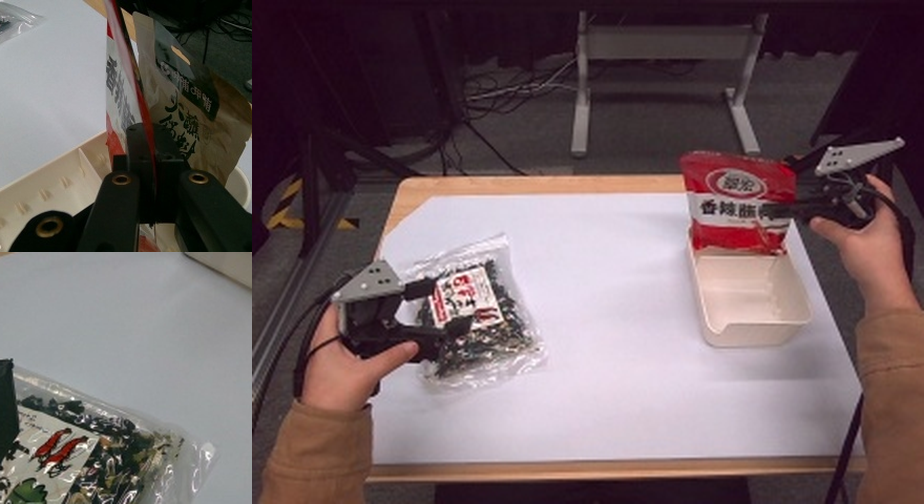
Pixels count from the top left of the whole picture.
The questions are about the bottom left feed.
Prompt: which is deeper point 220,294 or the bag at 72,503
Reply in plain English.
Response: Point 220,294 is deeper.

Prompt: How far apart, point to point, are the bag at 72,503 and point 220,294? (in cm) No need to be exact. Reply in plain English.
Response: Roughly 34 centimeters.

Prompt: How far back from the lens is point 214,367? (in cm) No need to be exact. Reply in plain English.
Response: The depth is 34 centimeters.

Prompt: With point 152,494 as zero, what's the depth of point 181,388? (in cm) No need to be exact. Reply in plain English.
Response: Close to 9 centimeters.

Prompt: Does point 207,272 or point 13,466 sit farther from the camera? Reply in plain English.
Response: Point 207,272 is further away.

Prompt: Tell me the distance from the viewpoint to point 117,347. (in cm) No need to be exact. Reply in plain English.
Response: About 34 centimeters.

